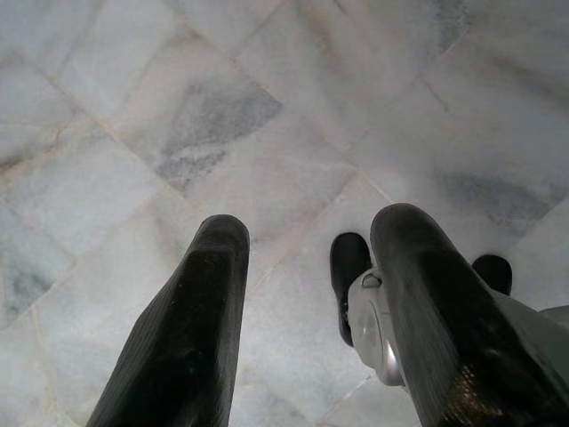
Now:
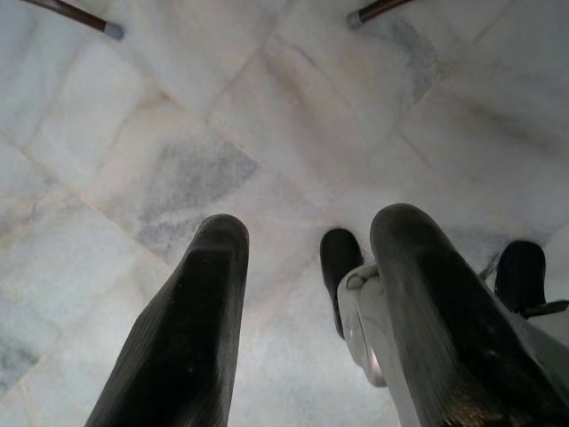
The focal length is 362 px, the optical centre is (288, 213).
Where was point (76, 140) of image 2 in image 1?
[104, 72]
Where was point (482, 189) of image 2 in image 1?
[502, 140]
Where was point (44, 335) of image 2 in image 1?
[57, 262]
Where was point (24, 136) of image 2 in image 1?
[54, 66]
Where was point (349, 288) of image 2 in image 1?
moved
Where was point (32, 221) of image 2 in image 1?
[55, 149]
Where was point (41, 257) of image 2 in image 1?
[61, 185]
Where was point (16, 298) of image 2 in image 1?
[33, 224]
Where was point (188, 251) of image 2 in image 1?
on the gripper
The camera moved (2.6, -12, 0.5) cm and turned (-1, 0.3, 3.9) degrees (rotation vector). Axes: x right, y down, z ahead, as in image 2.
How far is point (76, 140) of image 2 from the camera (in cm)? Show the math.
Same point in image 1: (104, 72)
Lens distortion: small
With the camera's turn undone = (104, 72) rotated by (1, -0.3, -3.9) degrees = (91, 77)
Parallax in y = 77 - 140 = -63 px
Pixels from centre = 77 - 213 = -136 px
Depth = (focal length * move down - pixels from centre * move ahead) / parallax = (362 * (-12) - (-136) * 0.5) / (-63) = (-4344 - (-68)) / (-63) = -4276 / (-63) = 67.9 cm
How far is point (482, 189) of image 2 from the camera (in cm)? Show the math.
Same point in image 1: (502, 140)
Lens distortion: small
With the camera's turn undone = (502, 140) rotated by (1, -0.3, -3.9) degrees = (495, 119)
Parallax in y = 119 - 189 = -70 px
Pixels from centre = 119 - 213 = -94 px
Depth = (focal length * move down - pixels from centre * move ahead) / parallax = (362 * (-12) - (-94) * 0.5) / (-70) = (-4344 - (-47)) / (-70) = -4297 / (-70) = 61.4 cm
